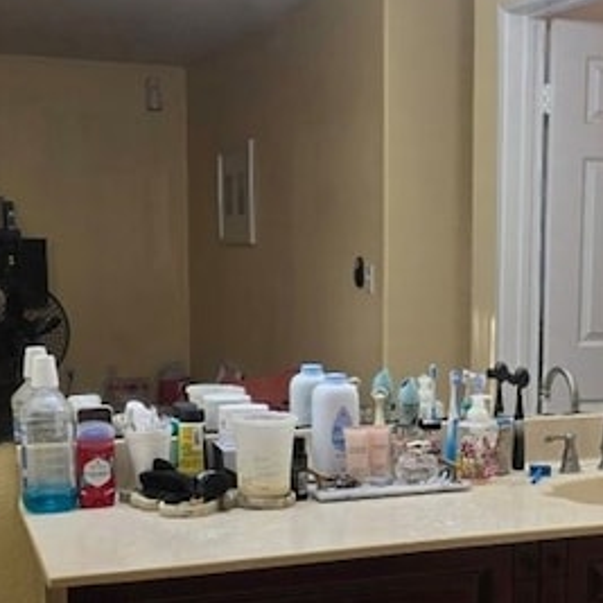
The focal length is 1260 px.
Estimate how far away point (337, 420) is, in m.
2.291
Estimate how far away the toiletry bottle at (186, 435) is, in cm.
218.4
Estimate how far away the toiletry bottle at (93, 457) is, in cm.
207.8
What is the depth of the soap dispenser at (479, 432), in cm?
237.3
